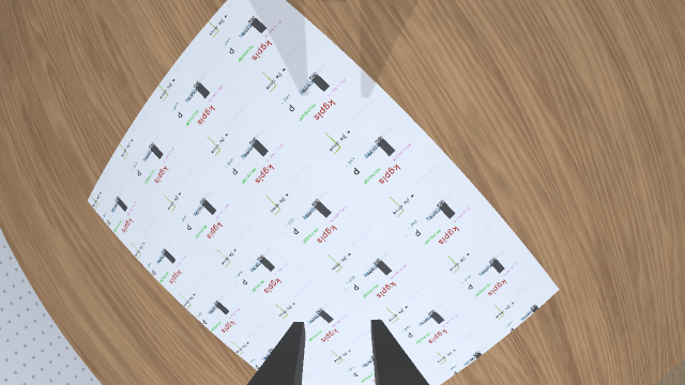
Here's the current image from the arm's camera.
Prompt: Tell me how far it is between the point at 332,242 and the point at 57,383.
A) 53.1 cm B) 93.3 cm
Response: A) 53.1 cm

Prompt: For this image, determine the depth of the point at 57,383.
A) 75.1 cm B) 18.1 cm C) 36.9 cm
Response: C) 36.9 cm

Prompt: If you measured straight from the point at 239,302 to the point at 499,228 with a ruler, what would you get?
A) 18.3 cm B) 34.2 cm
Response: A) 18.3 cm

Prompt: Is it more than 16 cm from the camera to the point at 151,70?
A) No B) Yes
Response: B) Yes

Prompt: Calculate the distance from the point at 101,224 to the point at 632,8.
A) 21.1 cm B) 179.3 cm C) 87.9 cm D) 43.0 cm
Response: D) 43.0 cm

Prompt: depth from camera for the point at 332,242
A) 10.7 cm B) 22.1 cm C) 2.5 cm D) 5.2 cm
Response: B) 22.1 cm

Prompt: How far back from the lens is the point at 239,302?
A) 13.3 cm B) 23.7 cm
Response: B) 23.7 cm

